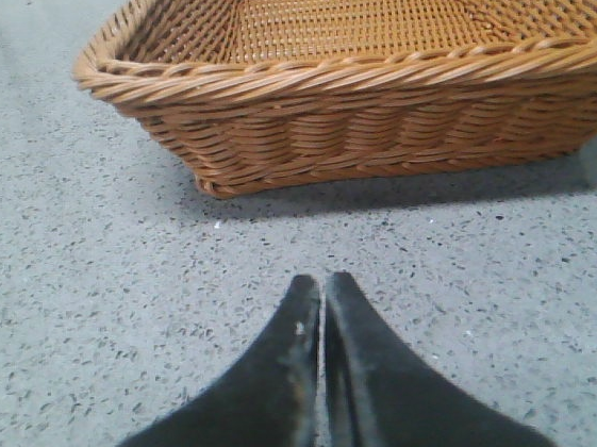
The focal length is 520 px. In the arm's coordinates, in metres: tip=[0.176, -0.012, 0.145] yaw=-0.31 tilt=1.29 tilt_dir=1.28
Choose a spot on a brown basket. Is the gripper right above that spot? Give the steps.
Brown basket: pixel (280, 69)
Spot straight below the gripper: (320, 438)
Error right in the picture ≈ -0.012 m
Error up in the picture ≈ 0.091 m
Picture right, in the arm's axes = (cos(yaw), sin(yaw)) = (cos(-0.31), sin(-0.31)) = (0.952, -0.305)
Picture up, in the arm's axes = (-sin(yaw), cos(yaw)) = (0.305, 0.952)
Move = error right × picture right + error up × picture up = -0.012 × (0.952, -0.305) + 0.091 × (0.305, 0.952) = (0.016, 0.090) m
New position = tip + move = (0.176, -0.012) + (0.016, 0.090) = (0.192, 0.078) m
Length of the move = √(0.016² + 0.090²) = 0.091 m
Lined up (within 0.02 m)? 0.091 ≥ 0.02, so no
